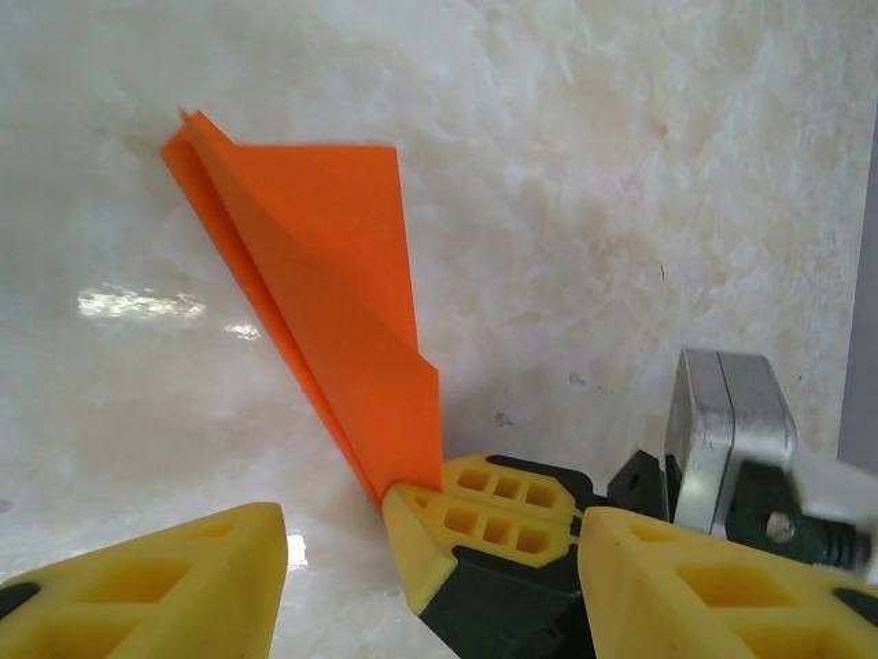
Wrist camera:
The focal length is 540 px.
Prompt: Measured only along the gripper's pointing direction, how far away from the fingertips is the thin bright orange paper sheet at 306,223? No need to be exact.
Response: approx. 10 cm

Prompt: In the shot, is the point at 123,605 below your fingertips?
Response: yes

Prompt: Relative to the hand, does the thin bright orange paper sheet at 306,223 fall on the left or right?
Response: left

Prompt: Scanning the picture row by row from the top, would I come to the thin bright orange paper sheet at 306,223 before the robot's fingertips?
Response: yes

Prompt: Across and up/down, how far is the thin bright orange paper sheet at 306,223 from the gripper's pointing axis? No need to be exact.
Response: left 4 cm, then up 3 cm

